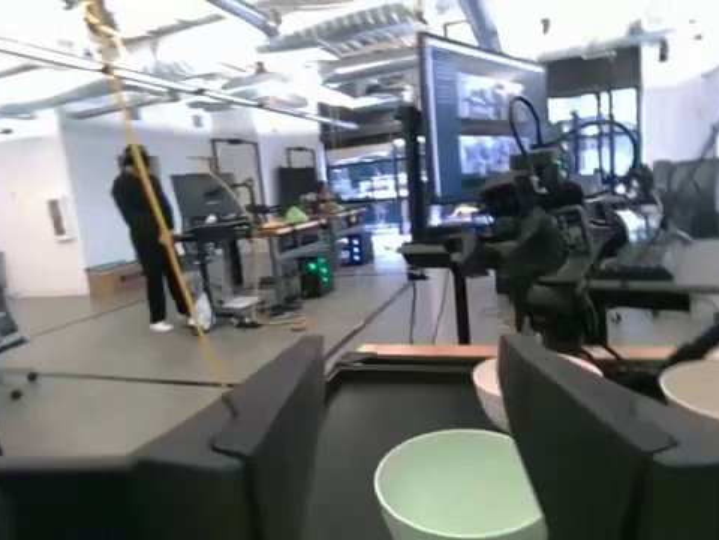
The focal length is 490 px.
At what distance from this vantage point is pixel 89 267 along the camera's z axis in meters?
6.15

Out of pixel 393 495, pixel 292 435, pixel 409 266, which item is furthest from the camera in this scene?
pixel 409 266

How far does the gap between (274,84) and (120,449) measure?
4800 mm

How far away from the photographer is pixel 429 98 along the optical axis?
3.964 ft

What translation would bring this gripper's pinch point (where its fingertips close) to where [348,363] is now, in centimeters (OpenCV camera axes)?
(-3.2, 14.6, 74.8)

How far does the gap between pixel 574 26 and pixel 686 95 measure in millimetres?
1326

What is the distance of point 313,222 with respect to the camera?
17.466 feet

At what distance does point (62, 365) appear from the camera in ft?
13.16

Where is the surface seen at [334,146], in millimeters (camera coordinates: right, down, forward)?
(-299, -1513, 5961)

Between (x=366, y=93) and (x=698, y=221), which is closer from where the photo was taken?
(x=698, y=221)

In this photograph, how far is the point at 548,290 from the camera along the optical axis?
72.1cm

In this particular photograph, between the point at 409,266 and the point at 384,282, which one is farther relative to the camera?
the point at 384,282

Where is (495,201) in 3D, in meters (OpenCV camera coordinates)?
(0.168, -0.084, 0.597)

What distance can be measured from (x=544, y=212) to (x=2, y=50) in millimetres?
5726

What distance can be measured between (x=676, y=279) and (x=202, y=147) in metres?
5.87

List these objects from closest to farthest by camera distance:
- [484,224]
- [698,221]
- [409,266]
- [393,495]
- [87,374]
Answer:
[393,495], [484,224], [409,266], [698,221], [87,374]

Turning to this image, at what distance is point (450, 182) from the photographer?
127.2cm

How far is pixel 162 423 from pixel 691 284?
8.703 feet

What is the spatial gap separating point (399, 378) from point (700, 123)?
5441mm

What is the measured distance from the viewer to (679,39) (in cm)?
475.3

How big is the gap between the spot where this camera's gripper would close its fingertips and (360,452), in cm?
52.6

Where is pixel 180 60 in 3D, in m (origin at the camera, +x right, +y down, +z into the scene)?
(-1.916, -2.239, 5.219)

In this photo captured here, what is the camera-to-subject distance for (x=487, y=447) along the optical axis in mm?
452

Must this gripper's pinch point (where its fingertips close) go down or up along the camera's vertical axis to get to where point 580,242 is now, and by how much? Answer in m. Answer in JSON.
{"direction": "up", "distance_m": 0.052}

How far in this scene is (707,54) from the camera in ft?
15.52

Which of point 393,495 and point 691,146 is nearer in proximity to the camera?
point 393,495

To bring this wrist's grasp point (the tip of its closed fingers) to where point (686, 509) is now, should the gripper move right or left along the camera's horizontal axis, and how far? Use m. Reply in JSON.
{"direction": "right", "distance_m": 0.024}
